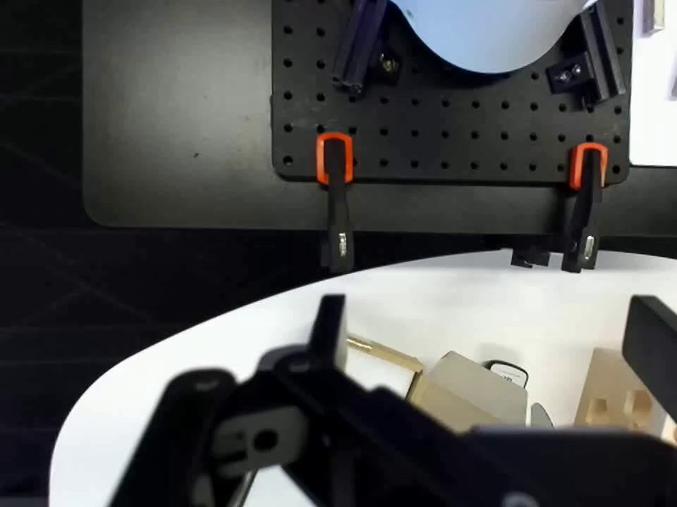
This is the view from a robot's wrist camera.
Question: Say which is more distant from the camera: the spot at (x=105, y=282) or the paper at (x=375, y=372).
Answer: The spot at (x=105, y=282).

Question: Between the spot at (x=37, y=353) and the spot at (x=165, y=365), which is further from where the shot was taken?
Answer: The spot at (x=37, y=353).

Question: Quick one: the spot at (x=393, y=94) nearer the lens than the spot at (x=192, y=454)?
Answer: No.

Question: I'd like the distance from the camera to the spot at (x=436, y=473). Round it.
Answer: 3in.

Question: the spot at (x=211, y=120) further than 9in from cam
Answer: Yes.

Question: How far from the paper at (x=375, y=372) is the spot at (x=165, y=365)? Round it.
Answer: 9in.

